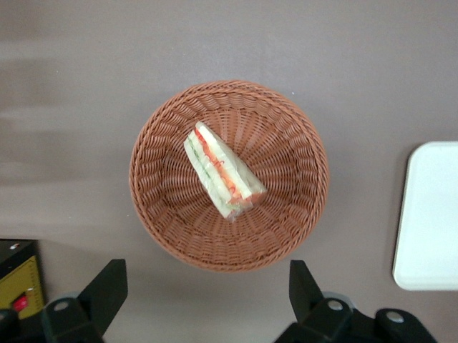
Question: Distance of the basket from the lens?
[A] 44.1 cm
[B] 75.7 cm
[C] 25.7 cm
[D] 14.9 cm
Answer: A

Question: Would you mind estimating how wide the basket is?
[A] 15.3 cm
[B] 28.9 cm
Answer: B

Question: Depth estimate for the sandwich, please.
[A] 19.1 cm
[B] 65.5 cm
[C] 35.4 cm
Answer: C

